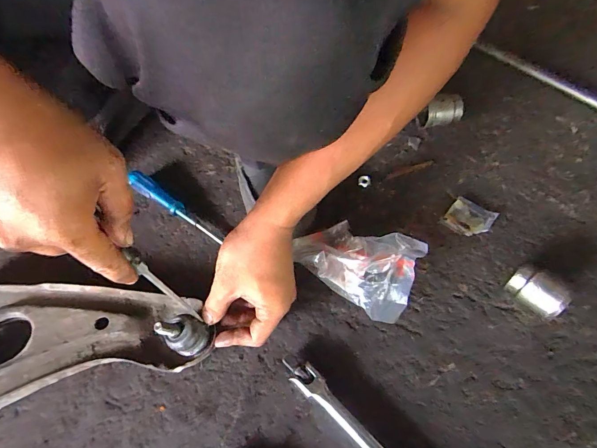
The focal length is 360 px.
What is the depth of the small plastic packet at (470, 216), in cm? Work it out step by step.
Opposite edges: (448, 209), (490, 229)
True size ≈ 6.5 cm
Size in pixels = √((490 - 448)² + (229 - 209)²) = 47 px
Distance = focal length · true size / size in pixels = 360 · 6.5 / 47 = 49.8 cm
